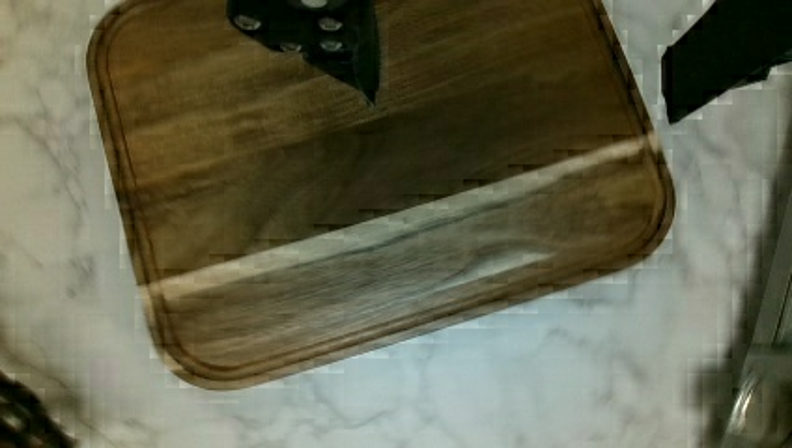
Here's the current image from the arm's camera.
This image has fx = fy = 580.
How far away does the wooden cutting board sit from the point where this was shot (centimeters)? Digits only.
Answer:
41.7
